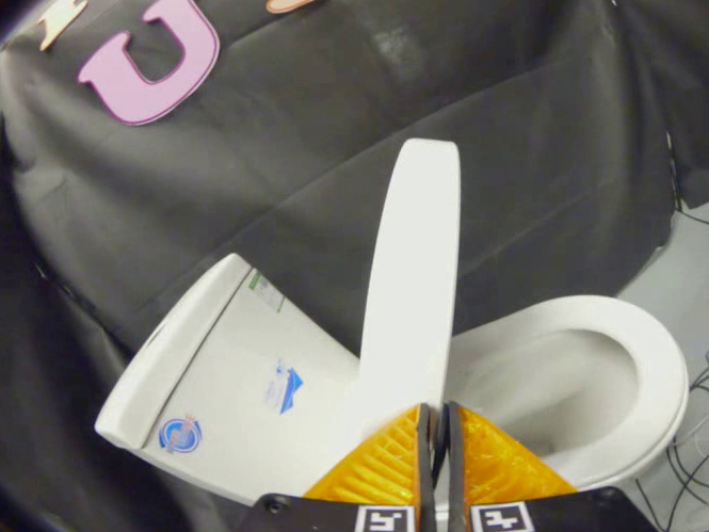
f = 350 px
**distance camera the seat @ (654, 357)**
Roughly 0.257 m.

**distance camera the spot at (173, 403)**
Roughly 0.291 m.

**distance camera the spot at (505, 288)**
Roughly 0.750 m.

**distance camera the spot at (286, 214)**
Roughly 0.653 m.

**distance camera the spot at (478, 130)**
Roughly 0.626 m.

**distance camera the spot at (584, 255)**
Roughly 0.724 m.

